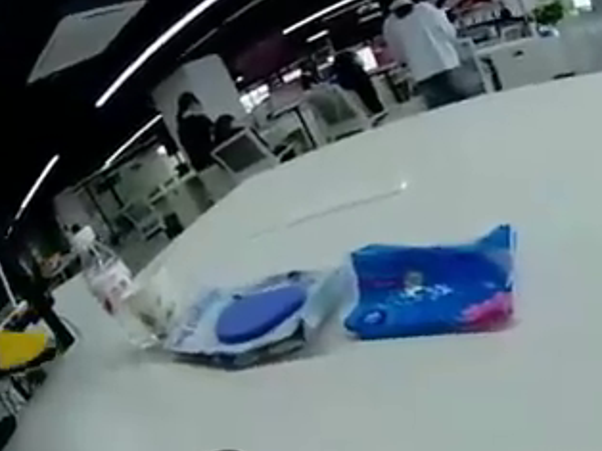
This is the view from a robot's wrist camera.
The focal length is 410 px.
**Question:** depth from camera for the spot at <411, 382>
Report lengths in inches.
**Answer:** I'd estimate 8.7 in.

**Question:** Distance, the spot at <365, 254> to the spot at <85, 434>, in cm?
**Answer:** 38.7 cm

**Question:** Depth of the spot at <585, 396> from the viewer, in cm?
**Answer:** About 14.5 cm from the camera.

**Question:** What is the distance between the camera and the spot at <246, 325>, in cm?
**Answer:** That's 37.1 cm.

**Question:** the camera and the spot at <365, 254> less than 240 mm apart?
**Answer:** No

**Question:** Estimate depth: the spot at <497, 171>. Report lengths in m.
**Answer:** About 0.445 m.

